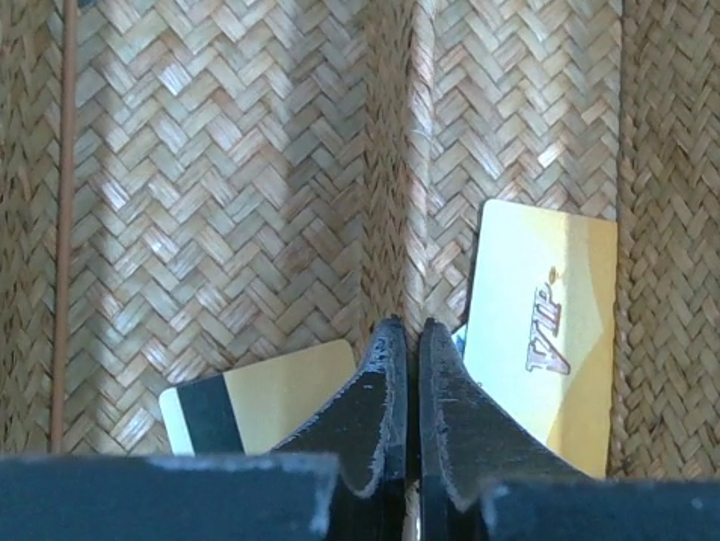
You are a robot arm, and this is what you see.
which farther point x=654, y=29 vs point x=29, y=174 = point x=654, y=29
Distance (point x=654, y=29, point x=47, y=135) (millimetres) = 175
point-to-point distance point x=313, y=263–point x=358, y=70 (millimetres) = 58
depth reading for point x=331, y=366 (millimetres) = 190
